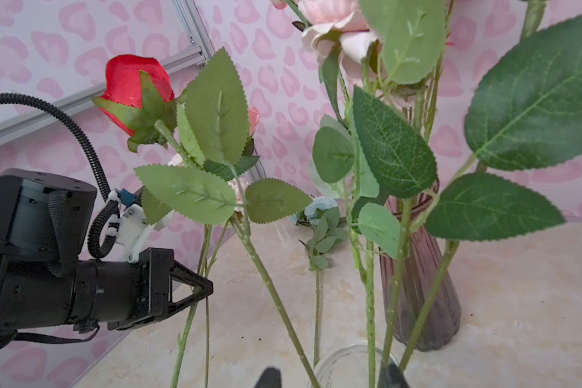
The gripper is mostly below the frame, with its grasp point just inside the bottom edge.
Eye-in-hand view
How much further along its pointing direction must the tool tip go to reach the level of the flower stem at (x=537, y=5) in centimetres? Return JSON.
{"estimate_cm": 9.8}
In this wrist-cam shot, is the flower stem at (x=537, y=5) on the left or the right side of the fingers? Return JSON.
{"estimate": "right"}
